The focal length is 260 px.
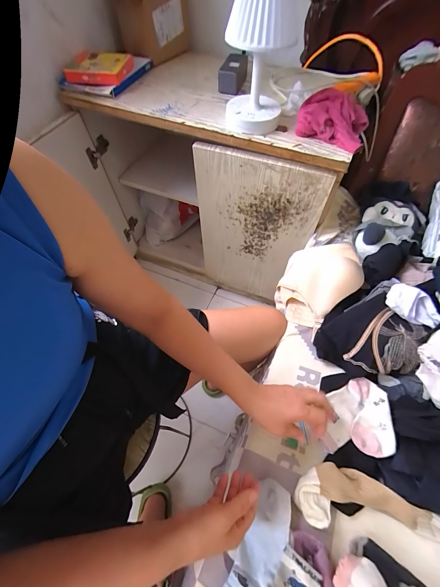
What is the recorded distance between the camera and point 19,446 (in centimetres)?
26.8

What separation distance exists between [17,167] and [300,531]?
57.1 cm

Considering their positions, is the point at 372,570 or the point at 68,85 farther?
the point at 68,85

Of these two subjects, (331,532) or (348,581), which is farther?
(331,532)

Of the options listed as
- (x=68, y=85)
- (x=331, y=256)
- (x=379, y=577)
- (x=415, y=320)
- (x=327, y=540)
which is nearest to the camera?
(x=379, y=577)

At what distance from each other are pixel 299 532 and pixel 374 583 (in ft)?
0.327

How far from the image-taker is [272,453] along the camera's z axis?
478 mm

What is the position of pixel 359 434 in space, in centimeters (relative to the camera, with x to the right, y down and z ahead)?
(24.6, 24.9, 45.2)

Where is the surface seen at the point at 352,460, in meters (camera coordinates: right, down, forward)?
(0.227, 0.287, 0.439)

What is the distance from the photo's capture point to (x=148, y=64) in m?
0.740

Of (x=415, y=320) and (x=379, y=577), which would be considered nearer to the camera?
(x=379, y=577)

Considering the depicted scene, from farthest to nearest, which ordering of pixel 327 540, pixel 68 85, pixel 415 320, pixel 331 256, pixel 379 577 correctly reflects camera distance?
pixel 68 85
pixel 331 256
pixel 415 320
pixel 327 540
pixel 379 577

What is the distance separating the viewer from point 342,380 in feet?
1.662

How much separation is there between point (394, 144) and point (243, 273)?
57.5cm

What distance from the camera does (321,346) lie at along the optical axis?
0.543 m

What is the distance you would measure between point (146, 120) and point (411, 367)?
0.801 metres

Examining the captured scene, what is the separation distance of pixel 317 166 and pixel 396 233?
26.7 cm

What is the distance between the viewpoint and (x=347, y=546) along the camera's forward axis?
39.1 centimetres

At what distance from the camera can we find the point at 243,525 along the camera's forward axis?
0.345 metres

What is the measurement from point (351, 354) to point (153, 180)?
31.39 inches

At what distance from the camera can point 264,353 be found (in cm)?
58.5

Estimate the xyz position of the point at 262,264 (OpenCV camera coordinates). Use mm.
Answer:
(150, -101, 901)

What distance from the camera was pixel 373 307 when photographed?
520 millimetres
